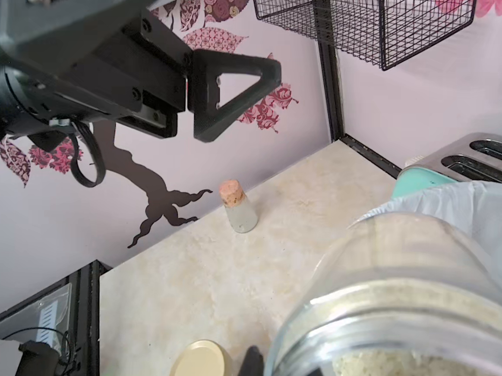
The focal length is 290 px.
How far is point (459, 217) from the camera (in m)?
0.261
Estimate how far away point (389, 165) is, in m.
0.705
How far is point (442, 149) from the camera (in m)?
0.445
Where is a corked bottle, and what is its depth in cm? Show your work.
Pixel: (240, 211)
Edge pixels: (225, 181), (249, 230)
Apparent size = sqrt((249 - 225)**2 + (230 - 181)**2) = 55 px
True size ~ 12.0 cm
Depth = focal length * true size / apparent size = 290 * 12.0 / 55 = 63.3 cm
